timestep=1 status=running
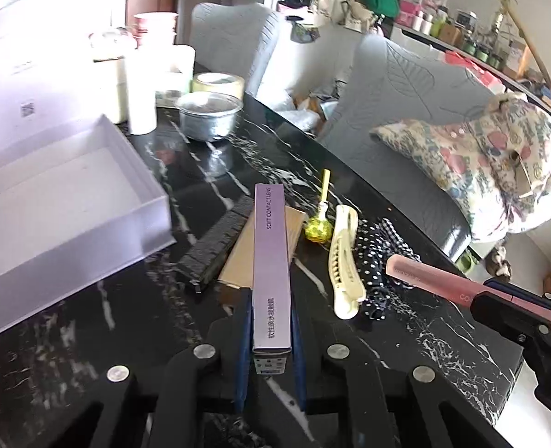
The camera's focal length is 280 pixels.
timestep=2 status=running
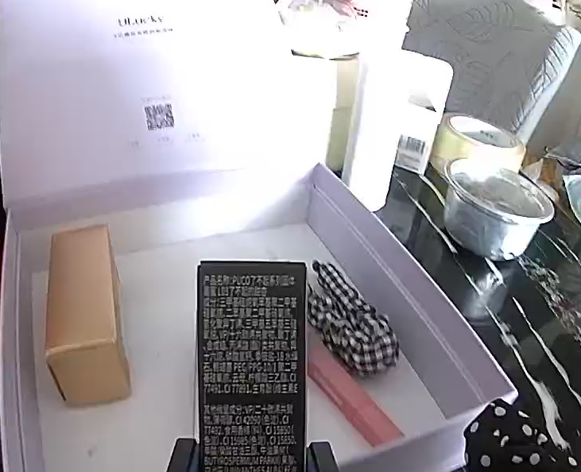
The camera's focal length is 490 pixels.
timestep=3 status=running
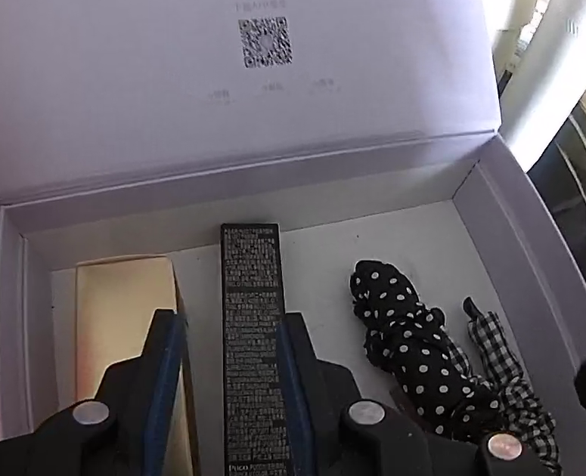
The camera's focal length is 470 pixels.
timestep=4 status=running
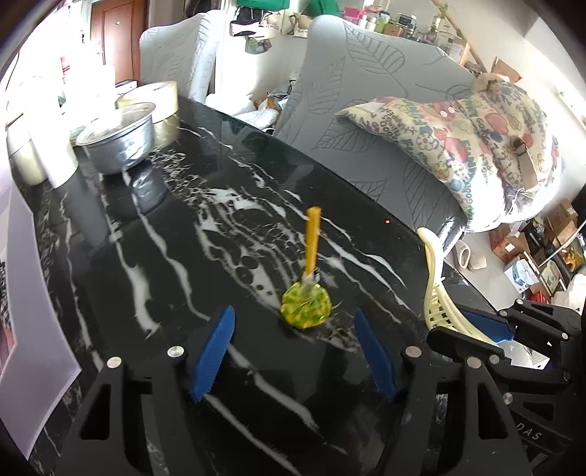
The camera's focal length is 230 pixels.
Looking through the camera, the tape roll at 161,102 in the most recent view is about 236 millimeters away.
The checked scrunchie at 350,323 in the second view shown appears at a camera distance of 269 millimeters.
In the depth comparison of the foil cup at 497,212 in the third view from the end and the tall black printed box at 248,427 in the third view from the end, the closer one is the tall black printed box.
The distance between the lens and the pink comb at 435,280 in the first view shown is 155 millimeters.
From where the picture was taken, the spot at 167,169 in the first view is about 338 millimeters away.
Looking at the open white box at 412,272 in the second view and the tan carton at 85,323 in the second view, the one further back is the open white box.
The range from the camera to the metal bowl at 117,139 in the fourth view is 142 millimeters.
